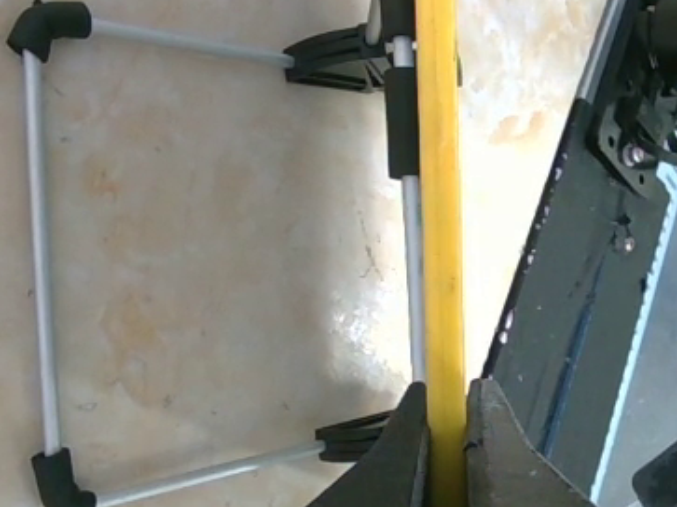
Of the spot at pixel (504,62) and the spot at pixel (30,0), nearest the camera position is the spot at pixel (30,0).
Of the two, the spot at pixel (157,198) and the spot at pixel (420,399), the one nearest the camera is the spot at pixel (420,399).
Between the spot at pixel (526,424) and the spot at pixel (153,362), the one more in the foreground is the spot at pixel (153,362).
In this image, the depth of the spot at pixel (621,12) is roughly 47.7 centimeters.
